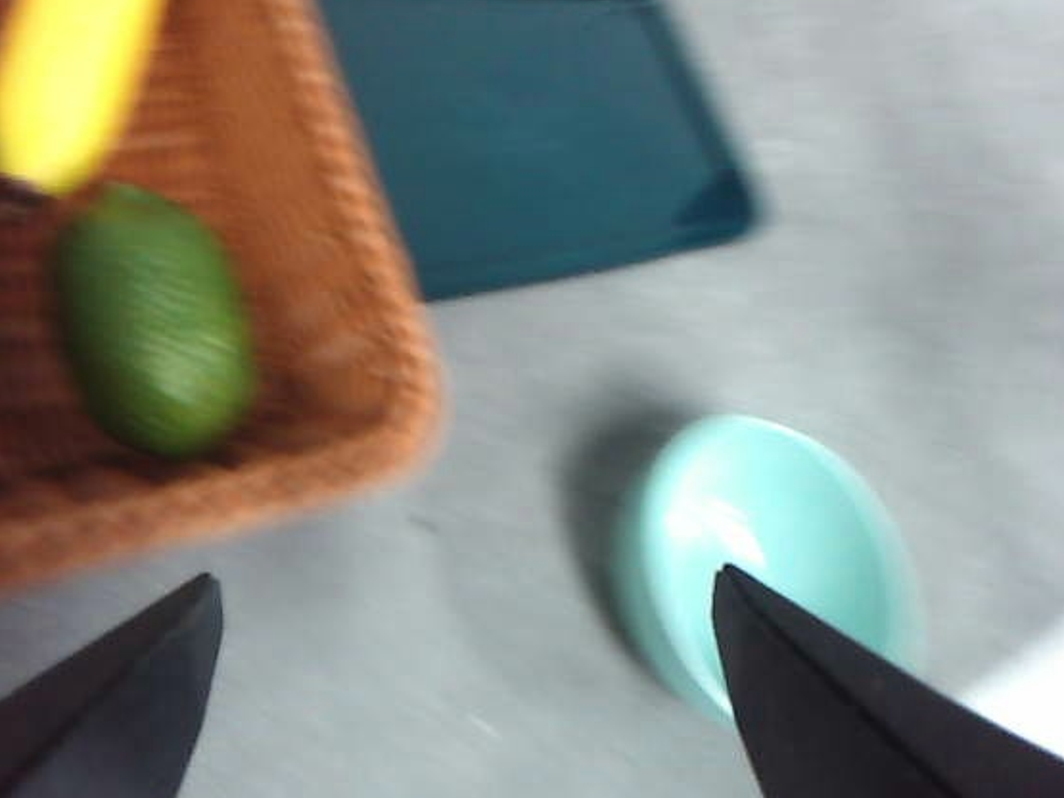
In the real world, how wide is the avocado near 154,321? Tell me briefly.

Probably around 5.3 centimeters.

Say the depth of the wicker basket near 344,290. Answer in a sentence.

The depth is 29.5 centimeters.

Need to know how long the avocado near 154,321 is before moving on. Tell me briefly.

Somewhere around 9.0 centimeters.

If you stretched a string from the avocado near 154,321 straight to the yellow banana near 69,43, how long would it be? Tell me briefly.

Looks like 10.3 centimeters.

